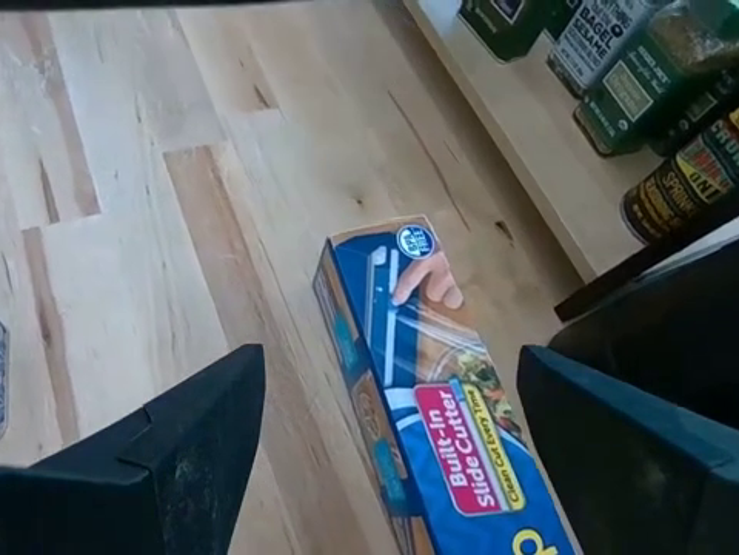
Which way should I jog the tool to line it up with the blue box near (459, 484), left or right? Right.
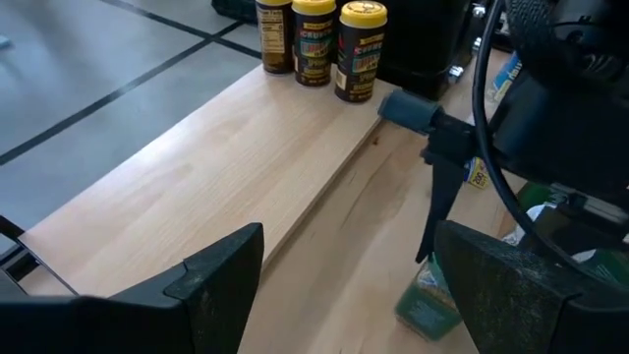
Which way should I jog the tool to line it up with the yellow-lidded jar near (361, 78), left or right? Right.
